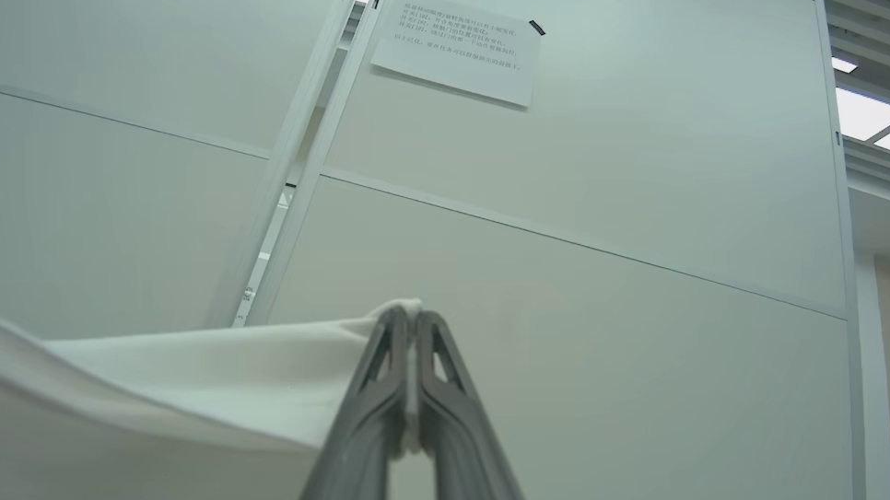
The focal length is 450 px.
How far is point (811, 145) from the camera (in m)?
0.983
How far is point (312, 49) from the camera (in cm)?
89.4
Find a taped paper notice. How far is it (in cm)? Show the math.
Pixel: (459, 53)
Edges: (381, 25), (535, 67)
Size in the image = √((535 − 381)² + (67 − 25)²) = 160 px
Actual size ≈ 33.3 cm
Depth = focal length × actual size ÷ size in the image = 450 × 33.3 ÷ 160 = 93.7 cm
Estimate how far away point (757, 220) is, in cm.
90.3
